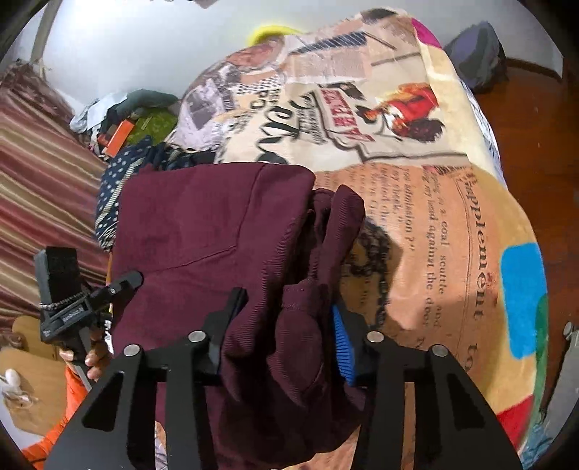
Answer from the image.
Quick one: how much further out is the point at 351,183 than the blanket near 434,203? 4.4 cm.
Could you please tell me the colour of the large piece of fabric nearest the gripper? Dark maroon
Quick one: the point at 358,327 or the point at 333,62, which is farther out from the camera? The point at 333,62.
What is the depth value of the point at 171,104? 134.6 cm.
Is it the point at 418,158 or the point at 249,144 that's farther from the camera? The point at 249,144.
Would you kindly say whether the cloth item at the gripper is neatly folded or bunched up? It is bunched up and creased rather than neatly folded.
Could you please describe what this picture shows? A black gripper is at a crumpled maroon garment lying on a colourful patterned cover, with leopard-print fabric and a pile of other items to the left and a dark object near the top right.
